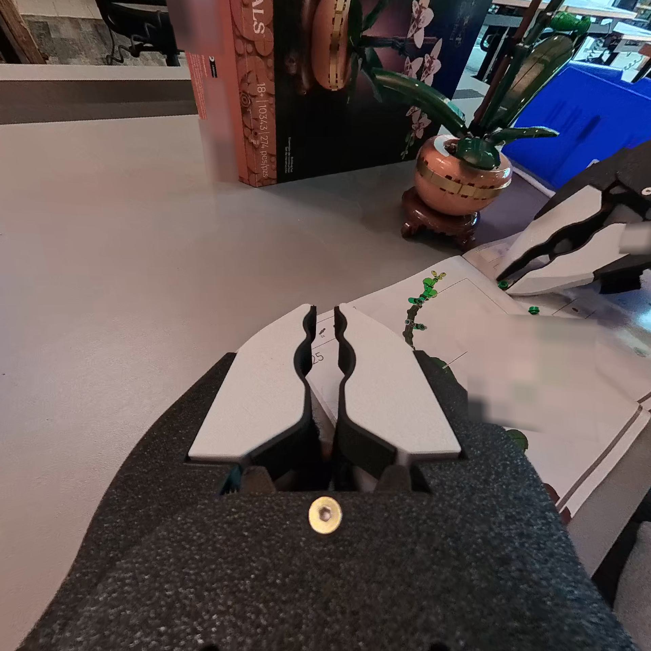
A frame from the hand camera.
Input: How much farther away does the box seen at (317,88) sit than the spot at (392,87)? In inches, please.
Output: 1.5
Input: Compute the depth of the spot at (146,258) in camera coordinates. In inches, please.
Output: 8.4
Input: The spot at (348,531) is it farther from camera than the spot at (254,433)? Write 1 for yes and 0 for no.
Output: 0
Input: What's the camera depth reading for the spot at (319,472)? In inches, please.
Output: 5.7
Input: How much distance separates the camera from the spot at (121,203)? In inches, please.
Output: 9.7
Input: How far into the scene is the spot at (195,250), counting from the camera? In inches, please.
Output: 8.9
